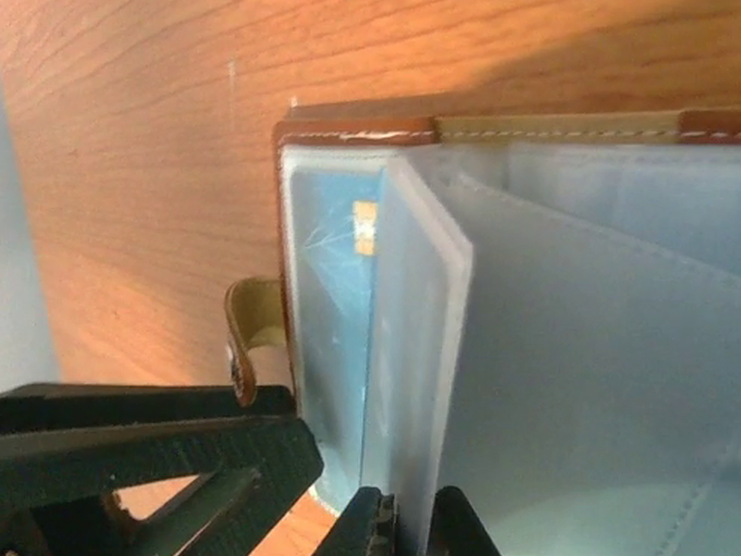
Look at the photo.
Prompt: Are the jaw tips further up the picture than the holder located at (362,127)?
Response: no

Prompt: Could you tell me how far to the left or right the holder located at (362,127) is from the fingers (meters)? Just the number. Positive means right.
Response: -0.011

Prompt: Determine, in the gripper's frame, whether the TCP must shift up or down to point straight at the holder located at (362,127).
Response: up

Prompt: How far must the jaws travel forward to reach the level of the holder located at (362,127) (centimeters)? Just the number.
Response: 5.6

